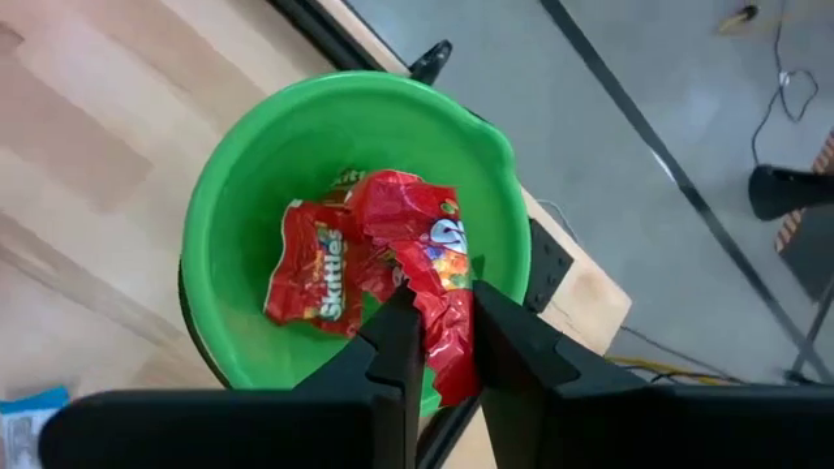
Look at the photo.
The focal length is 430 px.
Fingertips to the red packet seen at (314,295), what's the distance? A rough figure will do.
~7 in

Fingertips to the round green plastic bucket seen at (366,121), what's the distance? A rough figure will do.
~6 in

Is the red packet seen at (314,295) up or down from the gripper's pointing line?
down

